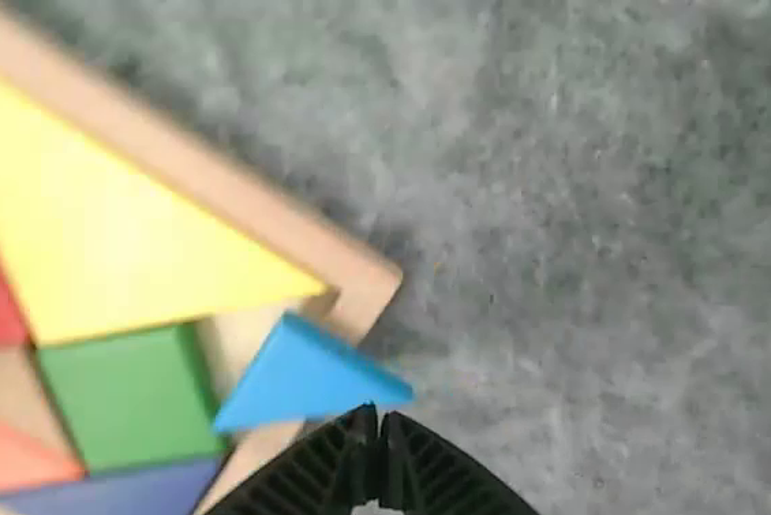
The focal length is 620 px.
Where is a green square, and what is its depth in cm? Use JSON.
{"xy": [134, 399], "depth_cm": 14.9}
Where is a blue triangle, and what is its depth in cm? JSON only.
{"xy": [304, 374], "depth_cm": 13.9}
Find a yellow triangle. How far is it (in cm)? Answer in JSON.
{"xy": [104, 253], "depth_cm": 13.5}
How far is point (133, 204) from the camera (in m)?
0.13
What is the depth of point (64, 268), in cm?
13.6
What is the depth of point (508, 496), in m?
0.10
